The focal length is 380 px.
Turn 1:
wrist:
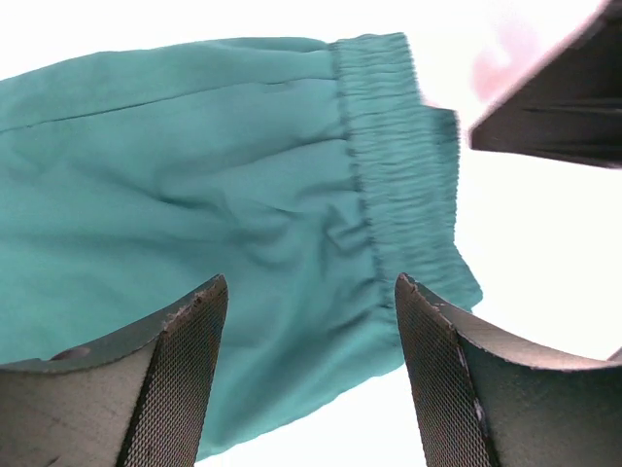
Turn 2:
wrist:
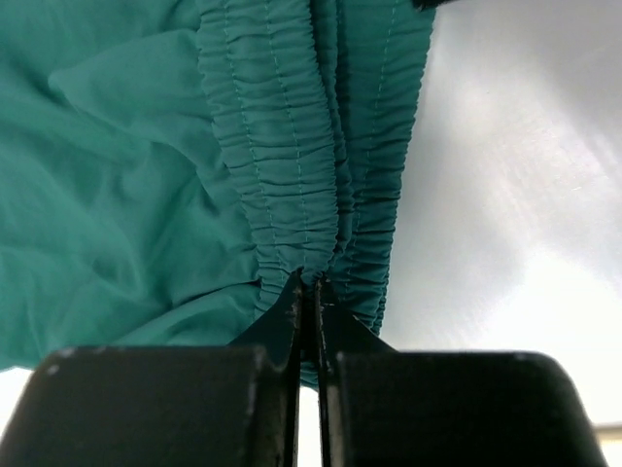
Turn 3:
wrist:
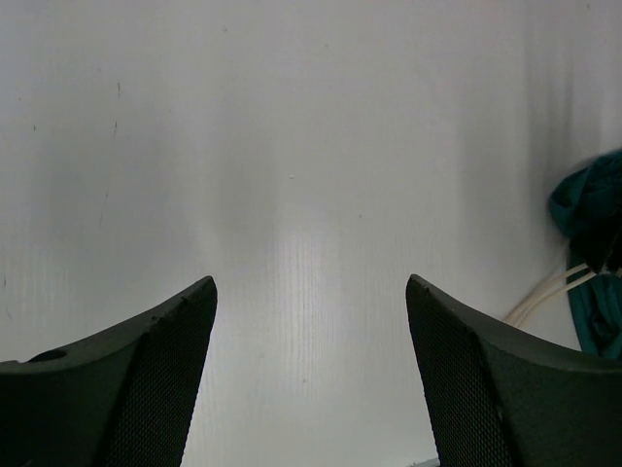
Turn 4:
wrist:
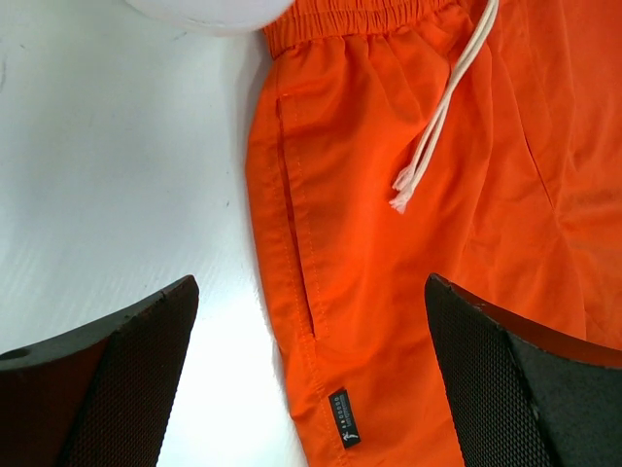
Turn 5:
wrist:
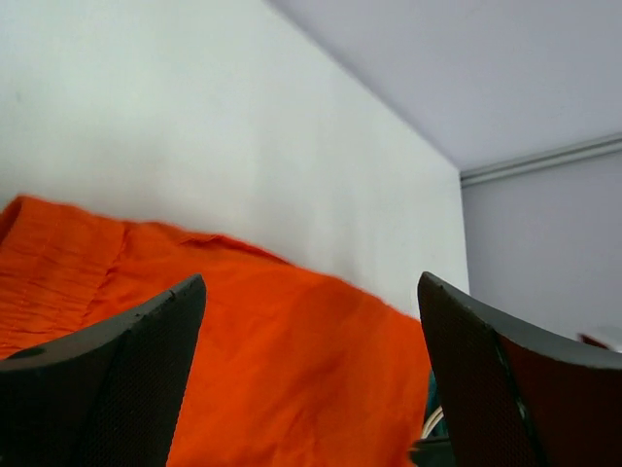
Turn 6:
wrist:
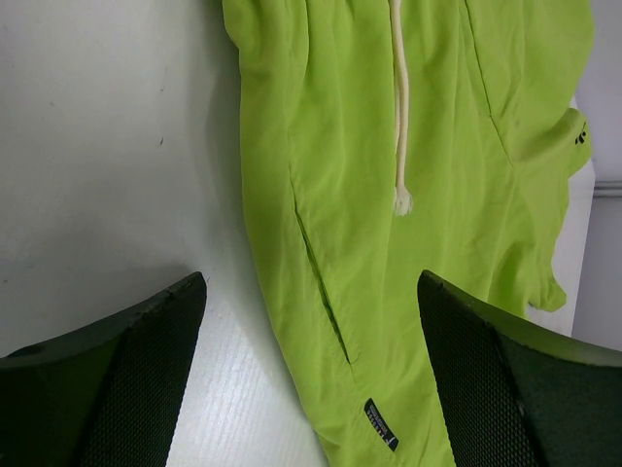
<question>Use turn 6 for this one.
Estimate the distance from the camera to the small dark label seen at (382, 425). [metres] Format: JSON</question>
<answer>{"value_m": 0.174}</answer>
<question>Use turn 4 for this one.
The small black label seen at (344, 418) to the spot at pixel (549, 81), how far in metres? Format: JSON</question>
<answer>{"value_m": 0.259}</answer>
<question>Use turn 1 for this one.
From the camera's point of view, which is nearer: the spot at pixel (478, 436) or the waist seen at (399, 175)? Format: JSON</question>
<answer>{"value": "spot at pixel (478, 436)"}</answer>
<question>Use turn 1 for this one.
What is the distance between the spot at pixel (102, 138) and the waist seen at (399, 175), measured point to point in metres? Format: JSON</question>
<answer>{"value_m": 0.189}</answer>
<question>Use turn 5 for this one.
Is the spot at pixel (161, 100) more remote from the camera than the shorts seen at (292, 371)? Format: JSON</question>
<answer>{"value": false}</answer>
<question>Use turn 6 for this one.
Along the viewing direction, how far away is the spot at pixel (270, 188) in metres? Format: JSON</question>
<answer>{"value_m": 0.107}</answer>
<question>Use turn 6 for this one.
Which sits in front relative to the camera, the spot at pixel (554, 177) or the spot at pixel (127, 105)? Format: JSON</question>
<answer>{"value": "spot at pixel (127, 105)"}</answer>
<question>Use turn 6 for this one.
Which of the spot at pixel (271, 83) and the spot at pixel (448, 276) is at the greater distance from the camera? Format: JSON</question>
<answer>{"value": "spot at pixel (448, 276)"}</answer>
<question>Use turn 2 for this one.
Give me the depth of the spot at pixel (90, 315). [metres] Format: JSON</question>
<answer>{"value_m": 0.206}</answer>
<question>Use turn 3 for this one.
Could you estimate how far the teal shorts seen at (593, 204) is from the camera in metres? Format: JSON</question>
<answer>{"value_m": 0.403}</answer>
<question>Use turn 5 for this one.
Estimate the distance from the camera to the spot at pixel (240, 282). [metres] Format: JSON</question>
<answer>{"value_m": 0.293}</answer>
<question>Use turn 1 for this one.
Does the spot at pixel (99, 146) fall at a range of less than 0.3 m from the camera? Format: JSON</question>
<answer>{"value": true}</answer>
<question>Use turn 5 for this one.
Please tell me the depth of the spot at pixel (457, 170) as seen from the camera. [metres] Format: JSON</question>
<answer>{"value_m": 0.863}</answer>
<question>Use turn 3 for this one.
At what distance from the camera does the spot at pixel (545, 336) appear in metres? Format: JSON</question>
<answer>{"value_m": 0.413}</answer>
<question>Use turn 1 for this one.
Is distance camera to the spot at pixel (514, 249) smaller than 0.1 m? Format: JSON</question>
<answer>{"value": false}</answer>
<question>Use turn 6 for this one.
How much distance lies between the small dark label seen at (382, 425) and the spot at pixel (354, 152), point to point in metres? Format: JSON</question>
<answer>{"value_m": 0.124}</answer>
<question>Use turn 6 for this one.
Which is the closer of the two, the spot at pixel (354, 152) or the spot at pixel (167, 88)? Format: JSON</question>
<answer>{"value": "spot at pixel (167, 88)"}</answer>
